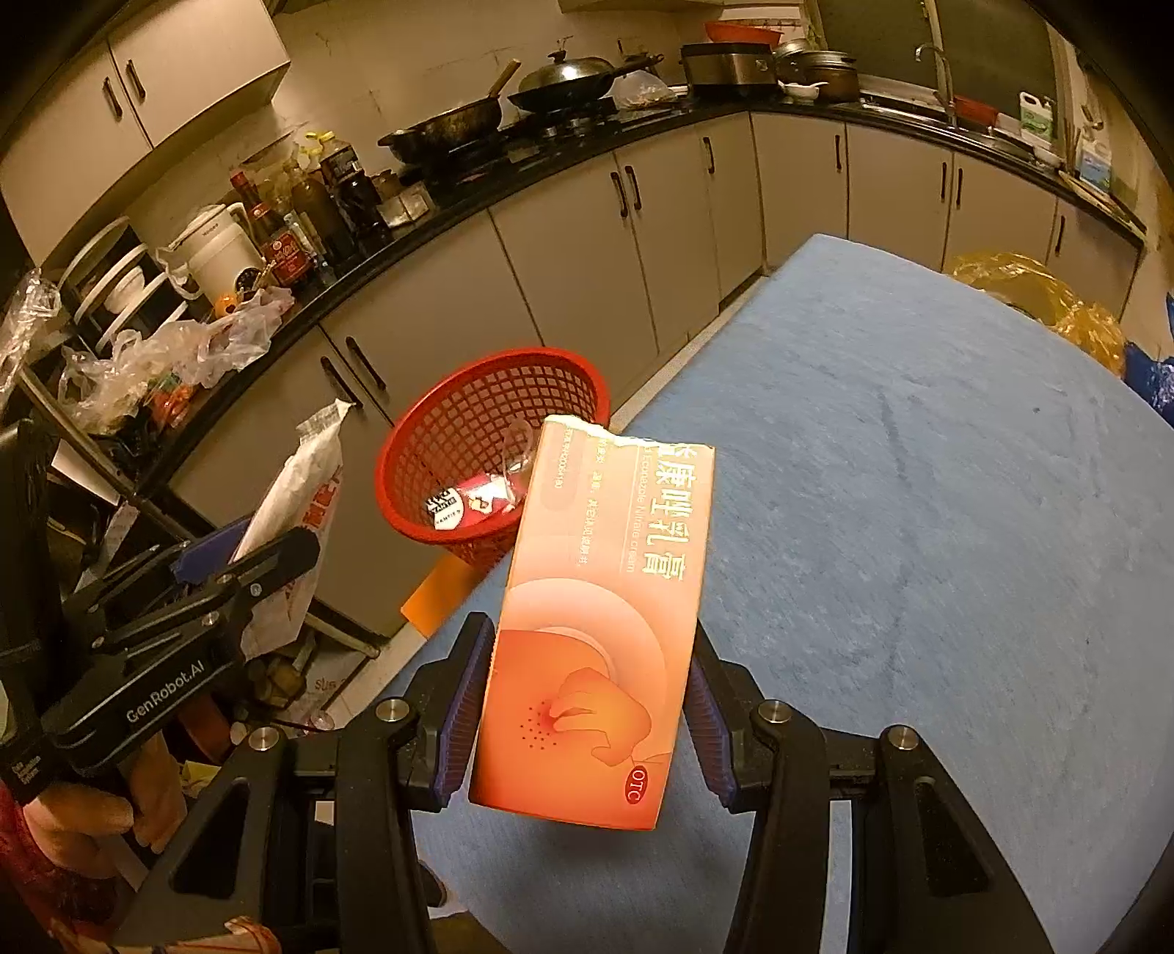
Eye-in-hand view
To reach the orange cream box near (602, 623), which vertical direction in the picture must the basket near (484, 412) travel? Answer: down
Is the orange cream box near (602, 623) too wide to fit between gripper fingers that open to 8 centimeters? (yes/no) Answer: no
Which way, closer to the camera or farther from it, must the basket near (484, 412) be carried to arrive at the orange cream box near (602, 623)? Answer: closer
